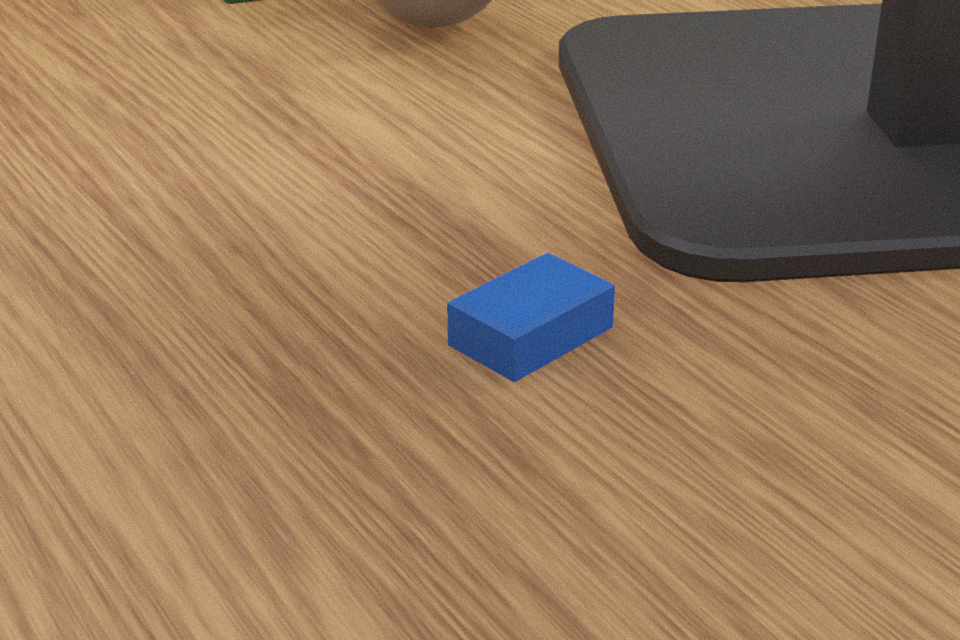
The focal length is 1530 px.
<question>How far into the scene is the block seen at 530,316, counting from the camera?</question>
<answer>352 mm.</answer>
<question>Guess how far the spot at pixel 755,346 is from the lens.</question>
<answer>367 mm.</answer>
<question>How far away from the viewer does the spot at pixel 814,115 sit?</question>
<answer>456 mm.</answer>
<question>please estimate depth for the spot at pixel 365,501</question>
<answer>317 mm.</answer>
